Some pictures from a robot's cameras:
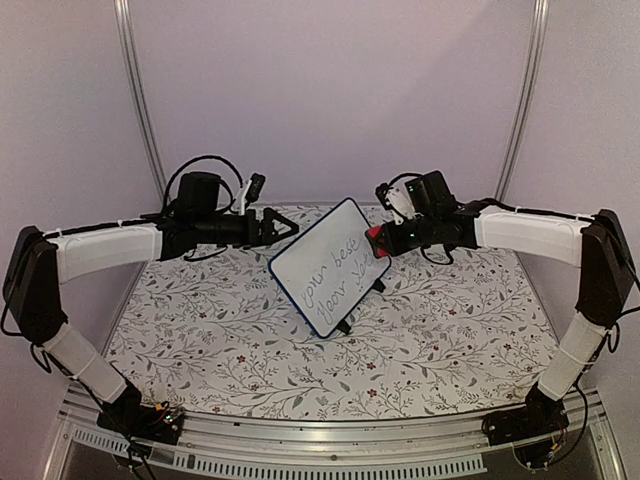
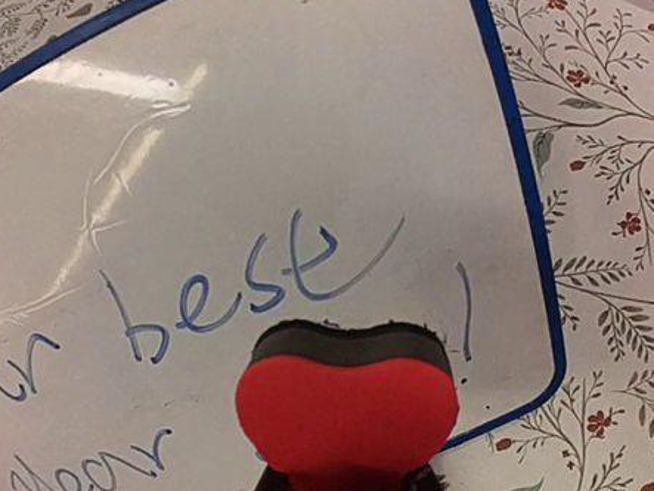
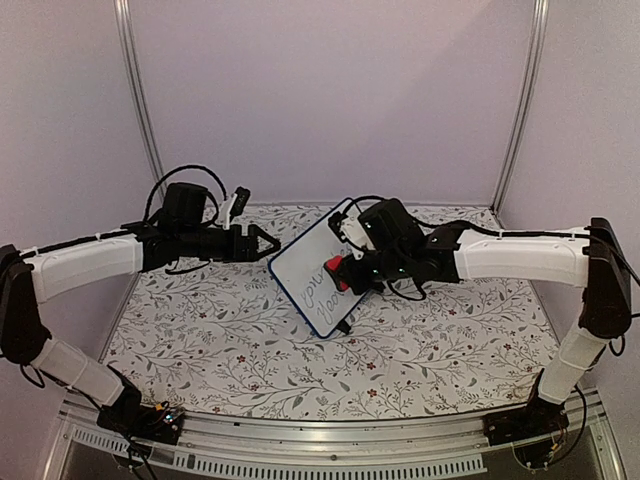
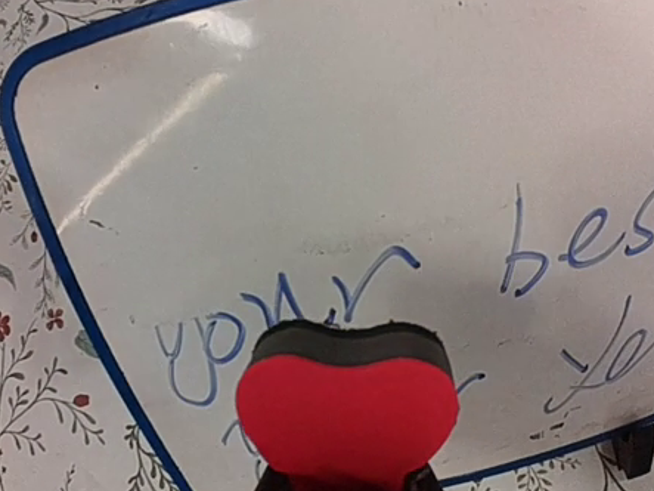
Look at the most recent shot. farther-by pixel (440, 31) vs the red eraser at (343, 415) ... 4.2 centimetres
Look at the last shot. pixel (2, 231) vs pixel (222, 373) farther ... pixel (2, 231)
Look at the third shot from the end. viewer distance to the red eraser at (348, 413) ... 8.2 centimetres
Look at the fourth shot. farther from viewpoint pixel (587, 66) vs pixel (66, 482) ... pixel (66, 482)
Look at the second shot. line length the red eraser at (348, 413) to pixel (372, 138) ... 9.2 centimetres
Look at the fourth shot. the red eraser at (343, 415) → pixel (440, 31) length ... 9.9 centimetres
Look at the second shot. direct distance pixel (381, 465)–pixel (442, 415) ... 1.4 centimetres
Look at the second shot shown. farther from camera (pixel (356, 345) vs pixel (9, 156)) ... pixel (9, 156)
